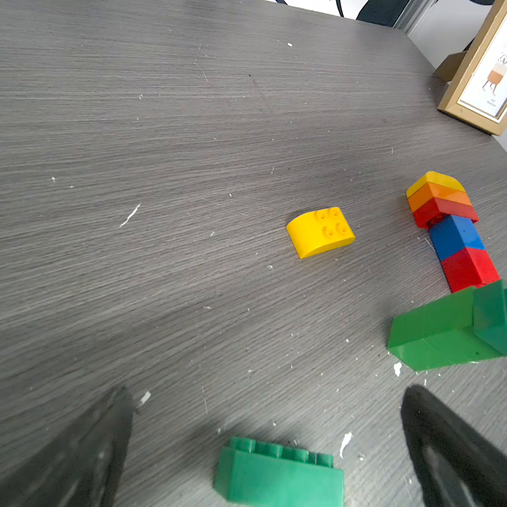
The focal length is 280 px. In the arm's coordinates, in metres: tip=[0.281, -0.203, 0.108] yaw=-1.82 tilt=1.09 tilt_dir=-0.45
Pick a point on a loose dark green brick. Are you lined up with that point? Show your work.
Loose dark green brick: pixel (281, 474)
Where the gripper would land if lowered vertically: (206, 421)
Gap right in the picture ~ 0.032 m
Gap up in the picture ~ -0.022 m
Picture right, in the arm's axes = (cos(yaw), sin(yaw)) = (cos(-1.82), sin(-1.82)) = (-0.247, -0.969)
Picture up, in the arm's axes = (-sin(yaw), cos(yaw)) = (0.969, -0.247)
Move = gap right * picture right + gap up * picture up = 0.032 * (-0.247, -0.969) + (-0.022) * (0.969, -0.247) = (-0.029, -0.026) m
New position = tip + move = (0.281, -0.203) + (-0.029, -0.026) = (0.252, -0.229) m
Distance to move = sqrt((-0.029)**2 + (-0.026)**2) = 0.039 m
Lined up (within 0.02 m)? 0.039 >= 0.02, so no
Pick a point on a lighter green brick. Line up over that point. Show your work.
Lighter green brick: pixel (429, 334)
Where the gripper would land if lowered vertically: (206, 421)
Gap right in the picture ~ 0.144 m
Gap up in the picture ~ 0.051 m
Picture right, in the arm's axes = (cos(yaw), sin(yaw)) = (cos(-1.82), sin(-1.82)) = (-0.247, -0.969)
Picture up, in the arm's axes = (-sin(yaw), cos(yaw)) = (0.969, -0.247)
Move = gap right * picture right + gap up * picture up = 0.144 * (-0.247, -0.969) + 0.051 * (0.969, -0.247) = (0.014, -0.152) m
New position = tip + move = (0.281, -0.203) + (0.014, -0.152) = (0.295, -0.355) m
Distance to move = sqrt(0.014**2 + (-0.152)**2) = 0.153 m
Lined up before the move (within 0.02 m)? 0.153 >= 0.02, so no
